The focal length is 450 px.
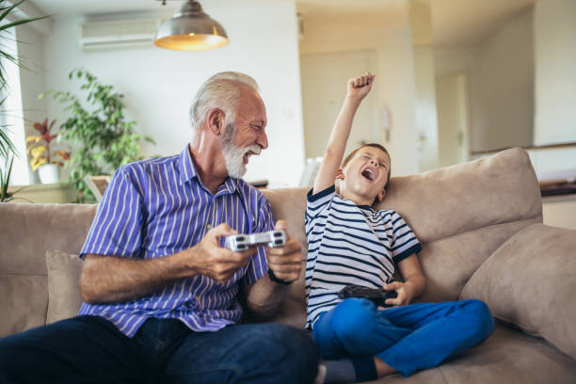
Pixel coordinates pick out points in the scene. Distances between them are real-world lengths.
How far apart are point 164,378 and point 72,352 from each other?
206 mm

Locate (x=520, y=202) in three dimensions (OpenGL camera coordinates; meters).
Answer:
(0.79, -0.04, -1.53)

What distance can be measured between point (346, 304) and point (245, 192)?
0.49 metres

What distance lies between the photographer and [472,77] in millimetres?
4812

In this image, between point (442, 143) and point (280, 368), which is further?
point (442, 143)

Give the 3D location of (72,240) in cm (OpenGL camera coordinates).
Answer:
(-68, -15, -142)

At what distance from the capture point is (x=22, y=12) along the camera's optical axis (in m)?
4.41

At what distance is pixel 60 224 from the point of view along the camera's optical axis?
1444mm

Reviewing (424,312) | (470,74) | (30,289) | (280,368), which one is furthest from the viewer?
(470,74)

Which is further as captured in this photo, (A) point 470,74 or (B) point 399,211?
(A) point 470,74

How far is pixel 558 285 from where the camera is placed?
114cm

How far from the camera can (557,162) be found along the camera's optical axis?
164 inches

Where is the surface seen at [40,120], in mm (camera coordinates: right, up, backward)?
(-2769, 796, -5016)

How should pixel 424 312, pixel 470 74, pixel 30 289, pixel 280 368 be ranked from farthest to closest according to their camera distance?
pixel 470 74
pixel 30 289
pixel 424 312
pixel 280 368

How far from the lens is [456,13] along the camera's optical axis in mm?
5000

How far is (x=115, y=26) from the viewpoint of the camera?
4.99 m

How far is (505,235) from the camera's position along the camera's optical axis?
1509 millimetres

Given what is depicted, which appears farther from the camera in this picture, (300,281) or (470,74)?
(470,74)

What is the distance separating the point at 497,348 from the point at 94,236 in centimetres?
106

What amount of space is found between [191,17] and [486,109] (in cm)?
336

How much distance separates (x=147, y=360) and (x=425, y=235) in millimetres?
966

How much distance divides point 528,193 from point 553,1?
348 centimetres

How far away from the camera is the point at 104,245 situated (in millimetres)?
1126
